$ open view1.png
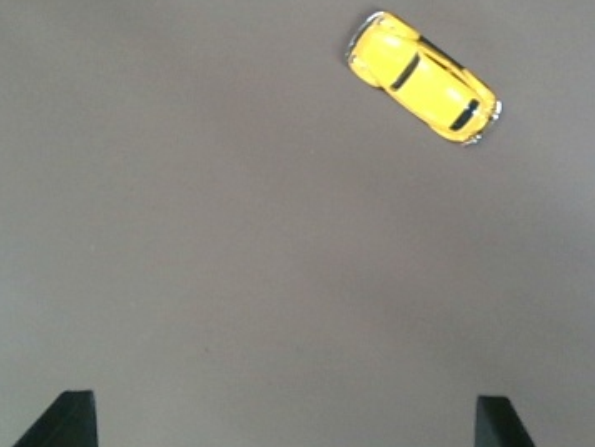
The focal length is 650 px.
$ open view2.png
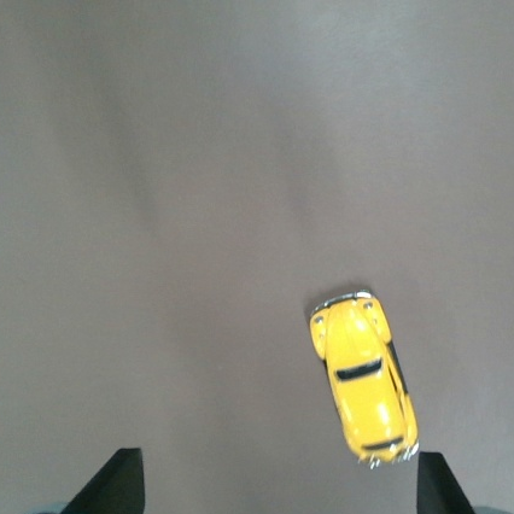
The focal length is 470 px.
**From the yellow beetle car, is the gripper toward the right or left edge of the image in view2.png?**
left

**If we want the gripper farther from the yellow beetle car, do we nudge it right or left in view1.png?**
left

